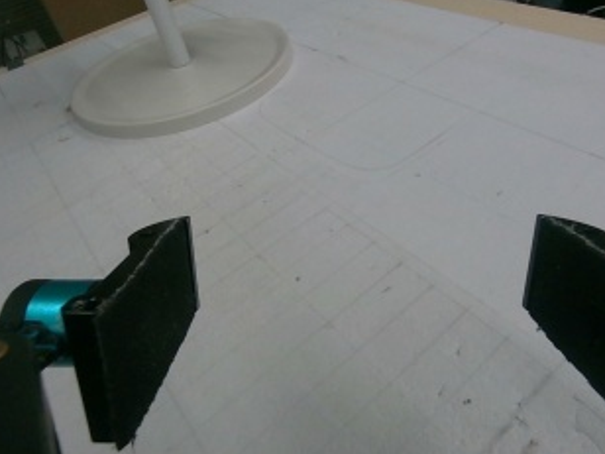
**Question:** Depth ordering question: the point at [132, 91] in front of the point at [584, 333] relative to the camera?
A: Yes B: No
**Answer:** B

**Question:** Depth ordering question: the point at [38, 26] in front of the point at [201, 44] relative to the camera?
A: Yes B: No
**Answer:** B

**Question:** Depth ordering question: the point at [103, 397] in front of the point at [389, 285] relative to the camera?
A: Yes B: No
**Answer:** A

